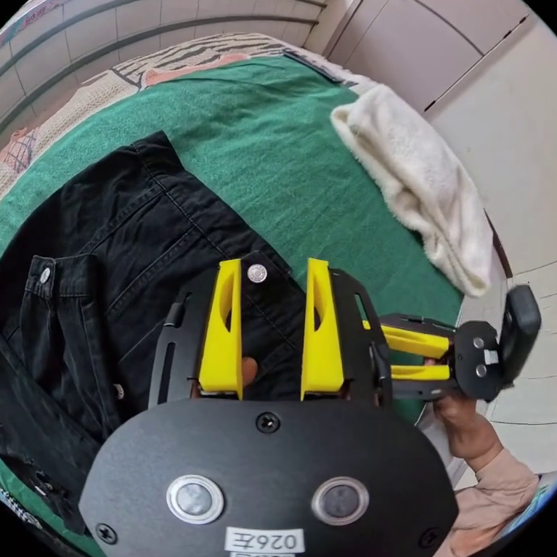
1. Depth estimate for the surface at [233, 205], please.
23.5 cm
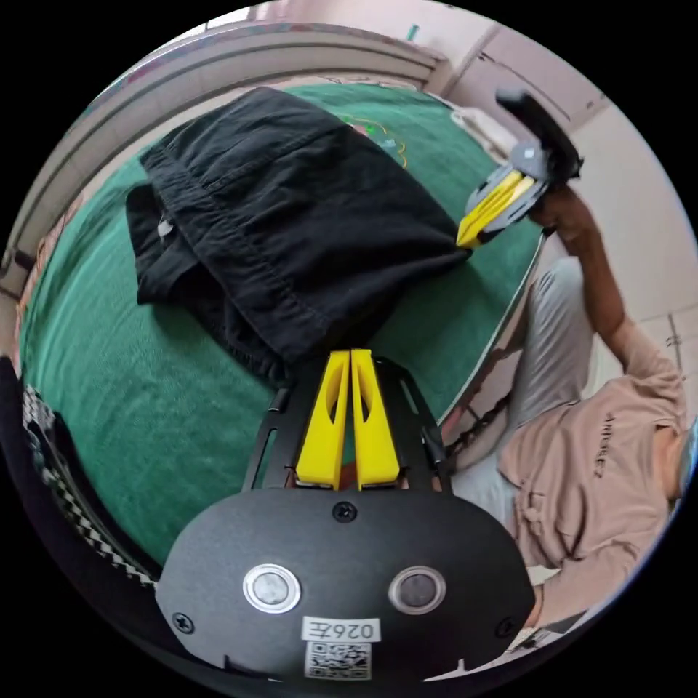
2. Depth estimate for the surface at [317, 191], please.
19.0 cm
